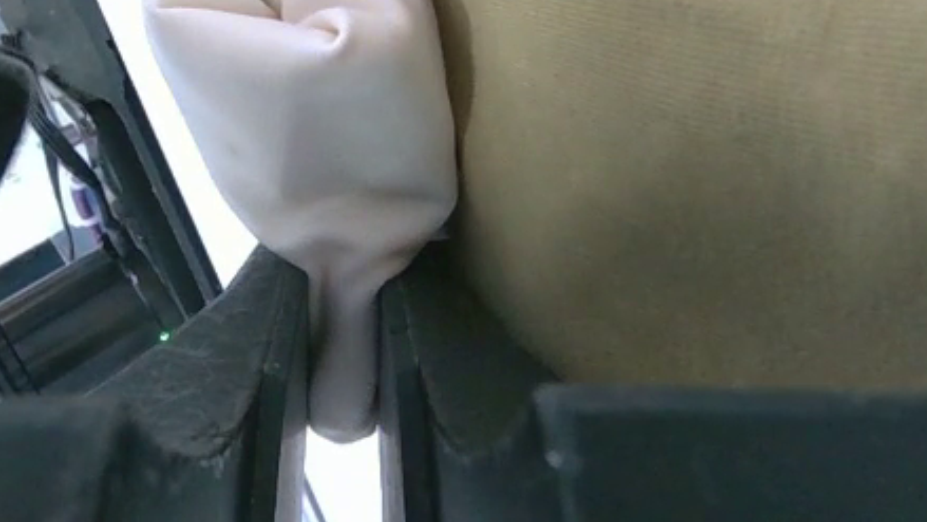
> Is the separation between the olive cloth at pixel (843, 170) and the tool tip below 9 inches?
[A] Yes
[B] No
[A] Yes
